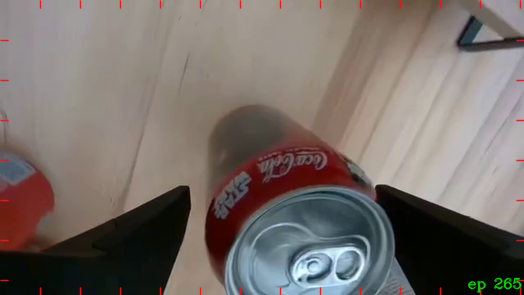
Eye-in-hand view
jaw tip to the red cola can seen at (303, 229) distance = 2.6 cm
